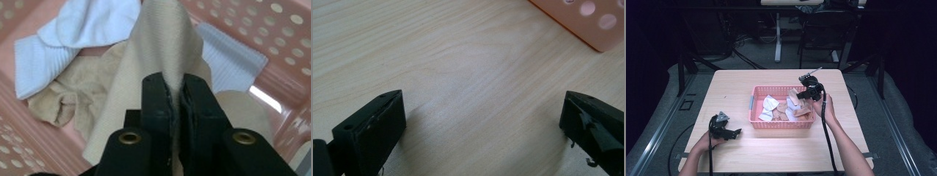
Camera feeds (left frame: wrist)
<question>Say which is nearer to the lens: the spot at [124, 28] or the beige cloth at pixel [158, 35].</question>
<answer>beige cloth at pixel [158, 35]</answer>
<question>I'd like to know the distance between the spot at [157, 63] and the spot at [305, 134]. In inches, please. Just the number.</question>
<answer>4.6</answer>
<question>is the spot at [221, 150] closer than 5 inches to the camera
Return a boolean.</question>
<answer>True</answer>
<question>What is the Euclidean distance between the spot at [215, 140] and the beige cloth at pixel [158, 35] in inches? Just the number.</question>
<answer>2.3</answer>
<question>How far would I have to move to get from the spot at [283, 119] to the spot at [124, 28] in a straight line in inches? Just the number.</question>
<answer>6.4</answer>
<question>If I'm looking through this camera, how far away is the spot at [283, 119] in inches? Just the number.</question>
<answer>8.9</answer>
